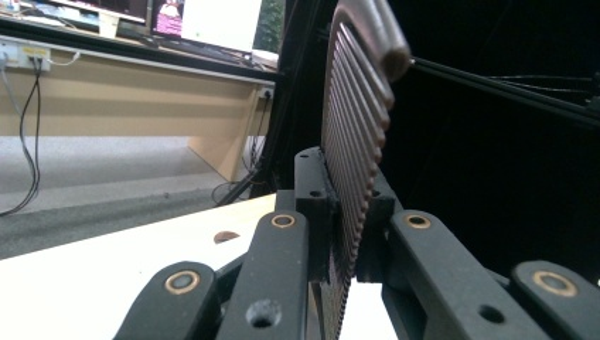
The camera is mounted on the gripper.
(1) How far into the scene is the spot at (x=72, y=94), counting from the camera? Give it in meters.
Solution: 1.217
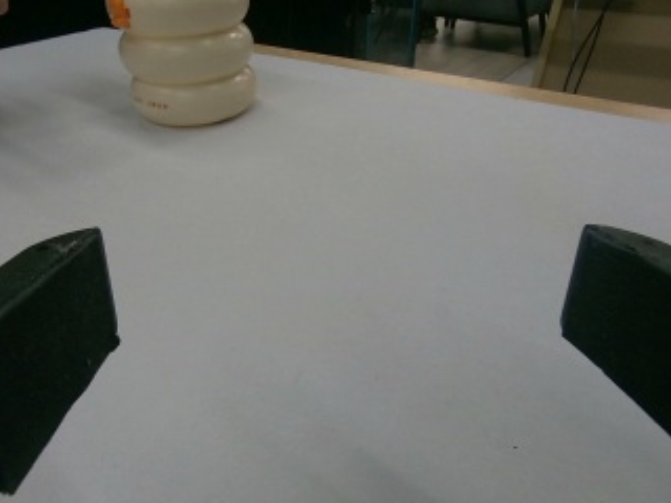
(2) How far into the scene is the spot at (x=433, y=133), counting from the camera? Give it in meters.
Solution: 0.341
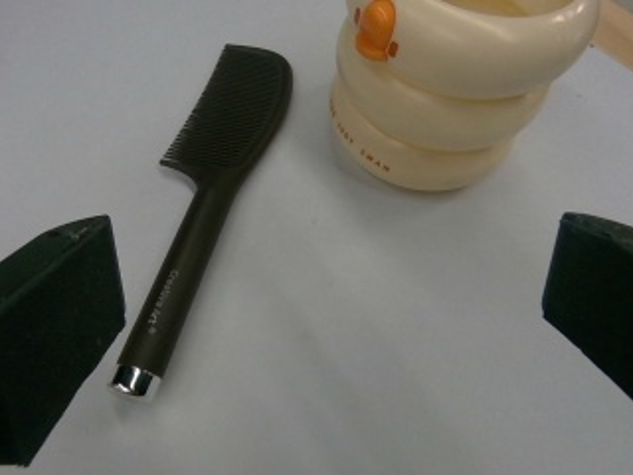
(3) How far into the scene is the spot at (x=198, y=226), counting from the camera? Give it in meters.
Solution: 0.198
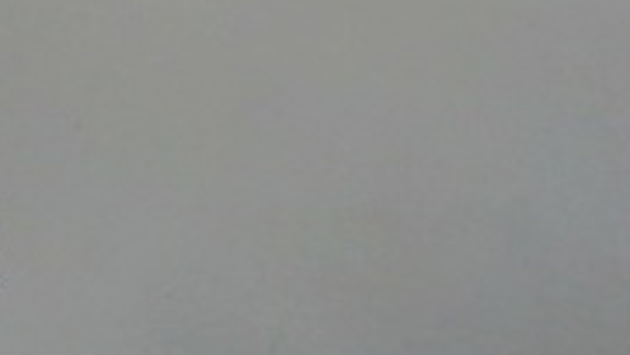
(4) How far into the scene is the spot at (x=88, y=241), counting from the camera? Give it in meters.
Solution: 0.192
